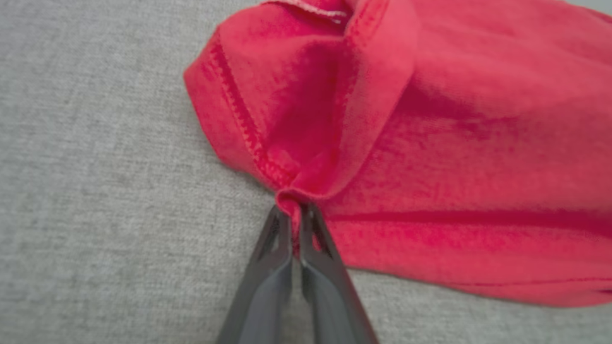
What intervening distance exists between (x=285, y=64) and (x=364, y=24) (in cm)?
2.6

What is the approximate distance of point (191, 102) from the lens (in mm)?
107

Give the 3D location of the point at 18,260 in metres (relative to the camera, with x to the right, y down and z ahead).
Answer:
(-0.075, 0.023, 0.076)

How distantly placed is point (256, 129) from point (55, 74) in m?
0.08

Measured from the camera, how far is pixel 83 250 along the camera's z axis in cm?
8.1

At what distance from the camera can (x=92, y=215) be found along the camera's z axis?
3.39 inches

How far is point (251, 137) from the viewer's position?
0.10 meters

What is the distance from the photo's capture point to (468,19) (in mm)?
132

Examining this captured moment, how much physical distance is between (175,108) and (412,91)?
0.08 metres

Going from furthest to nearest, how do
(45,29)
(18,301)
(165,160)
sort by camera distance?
(45,29)
(165,160)
(18,301)

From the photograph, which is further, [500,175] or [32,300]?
[500,175]

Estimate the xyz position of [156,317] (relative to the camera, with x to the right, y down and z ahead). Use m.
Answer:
(-0.039, 0.038, 0.077)

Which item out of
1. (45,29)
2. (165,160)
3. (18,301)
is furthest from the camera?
(45,29)

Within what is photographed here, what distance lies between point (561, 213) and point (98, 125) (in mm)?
159

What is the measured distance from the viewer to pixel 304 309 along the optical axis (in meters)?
0.09

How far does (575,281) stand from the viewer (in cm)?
10.8

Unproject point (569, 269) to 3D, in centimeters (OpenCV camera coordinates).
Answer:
(9.6, 3.5, 10.9)

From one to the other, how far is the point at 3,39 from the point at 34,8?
2.2 cm

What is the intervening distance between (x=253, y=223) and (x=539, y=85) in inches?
3.79

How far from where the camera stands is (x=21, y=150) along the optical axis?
0.300 ft

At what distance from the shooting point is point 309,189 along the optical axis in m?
0.10
